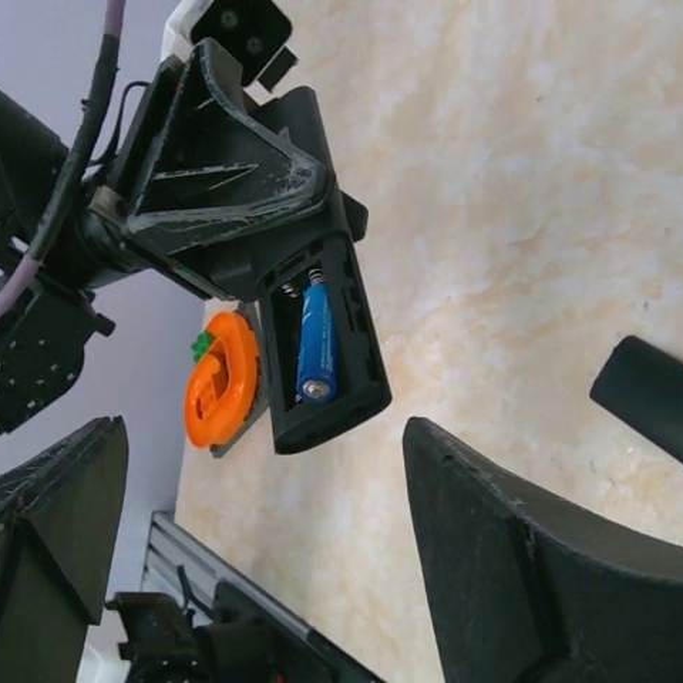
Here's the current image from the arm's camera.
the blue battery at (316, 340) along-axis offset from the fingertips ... 3.1 cm
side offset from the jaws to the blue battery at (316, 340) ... 1.5 cm right
